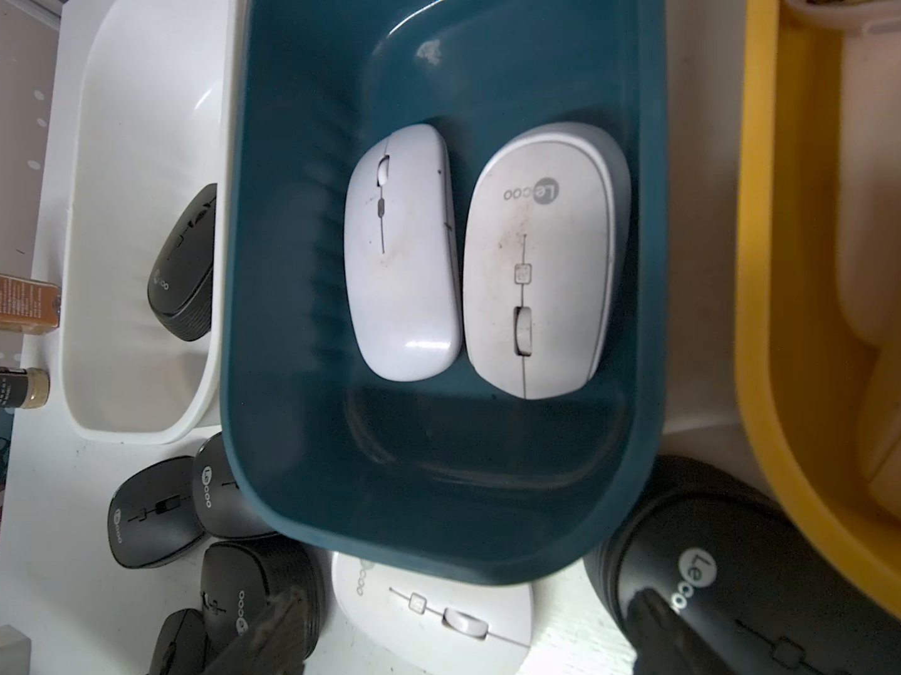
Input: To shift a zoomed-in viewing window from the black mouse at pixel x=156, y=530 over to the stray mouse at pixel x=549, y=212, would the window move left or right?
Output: right
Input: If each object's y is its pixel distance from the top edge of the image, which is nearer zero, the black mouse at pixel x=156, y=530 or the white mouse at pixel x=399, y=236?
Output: the white mouse
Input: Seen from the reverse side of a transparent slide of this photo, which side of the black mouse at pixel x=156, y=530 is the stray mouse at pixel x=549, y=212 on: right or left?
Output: left
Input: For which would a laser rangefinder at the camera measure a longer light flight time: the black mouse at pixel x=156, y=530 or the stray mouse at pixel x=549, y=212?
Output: the black mouse
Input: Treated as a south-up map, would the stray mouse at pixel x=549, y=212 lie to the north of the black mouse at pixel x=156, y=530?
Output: no
